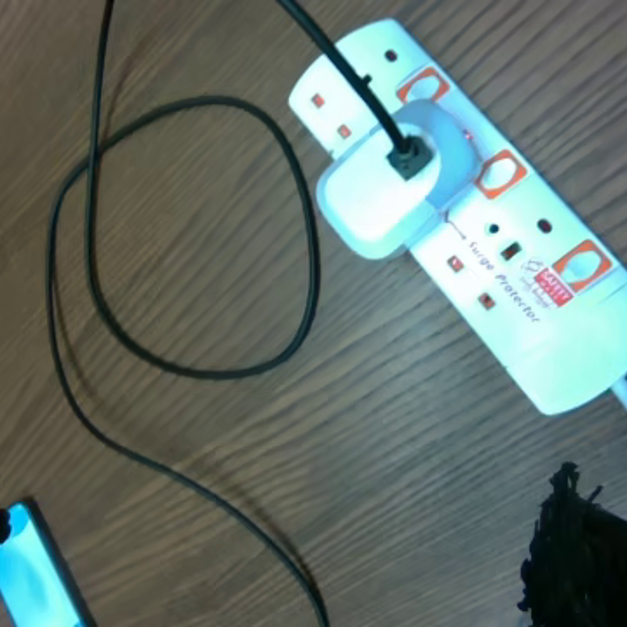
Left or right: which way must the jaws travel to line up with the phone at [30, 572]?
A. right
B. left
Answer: B. left
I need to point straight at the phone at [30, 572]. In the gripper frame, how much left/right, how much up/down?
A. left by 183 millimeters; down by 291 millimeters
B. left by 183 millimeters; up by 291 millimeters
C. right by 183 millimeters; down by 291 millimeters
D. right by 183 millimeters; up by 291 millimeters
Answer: A. left by 183 millimeters; down by 291 millimeters
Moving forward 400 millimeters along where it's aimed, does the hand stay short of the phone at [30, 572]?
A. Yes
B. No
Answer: B. No
